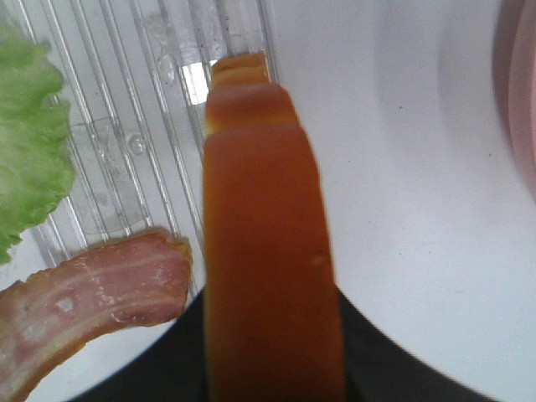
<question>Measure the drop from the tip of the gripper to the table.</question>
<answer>~8.0 cm.</answer>
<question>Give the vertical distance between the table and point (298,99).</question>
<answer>~0.0 cm.</answer>
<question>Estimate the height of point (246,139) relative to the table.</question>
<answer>~11.6 cm.</answer>
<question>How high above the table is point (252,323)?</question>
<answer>~13.4 cm.</answer>
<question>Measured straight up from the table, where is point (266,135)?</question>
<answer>~11.5 cm.</answer>
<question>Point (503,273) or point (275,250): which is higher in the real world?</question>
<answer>Point (275,250).</answer>
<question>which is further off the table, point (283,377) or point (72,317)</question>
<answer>Point (283,377).</answer>
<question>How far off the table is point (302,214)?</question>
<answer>~12.6 cm.</answer>
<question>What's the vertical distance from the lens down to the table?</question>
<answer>~18.3 cm.</answer>
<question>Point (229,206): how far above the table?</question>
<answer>~12.5 cm.</answer>
